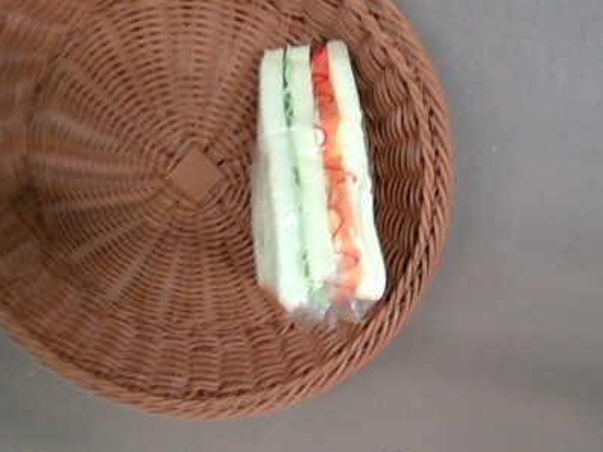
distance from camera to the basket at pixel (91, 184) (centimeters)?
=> 36
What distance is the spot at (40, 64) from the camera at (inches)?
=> 13
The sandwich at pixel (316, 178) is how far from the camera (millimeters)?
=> 282
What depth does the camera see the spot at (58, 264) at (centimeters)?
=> 38
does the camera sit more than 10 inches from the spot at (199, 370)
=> yes
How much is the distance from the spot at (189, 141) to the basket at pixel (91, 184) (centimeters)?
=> 7
